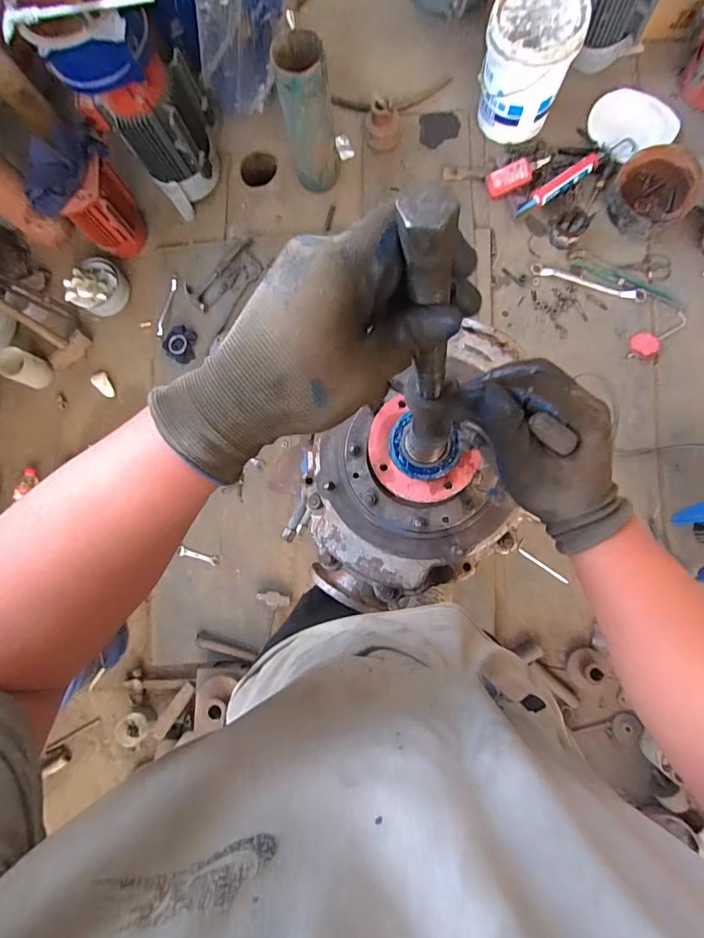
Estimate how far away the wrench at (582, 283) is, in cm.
149.4
